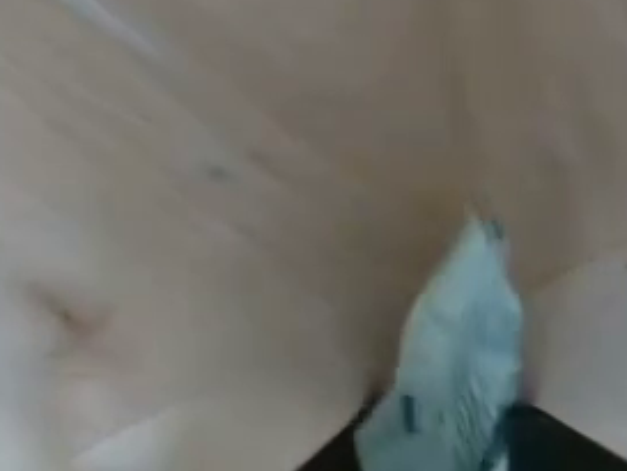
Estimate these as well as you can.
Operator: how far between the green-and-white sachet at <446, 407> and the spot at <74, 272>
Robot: About 0.046 meters
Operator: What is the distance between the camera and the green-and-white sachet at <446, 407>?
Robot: About 0.087 meters
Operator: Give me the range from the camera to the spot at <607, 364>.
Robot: About 0.088 meters
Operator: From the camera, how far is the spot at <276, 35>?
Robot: About 0.069 meters
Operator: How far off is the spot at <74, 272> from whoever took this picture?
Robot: About 0.088 meters
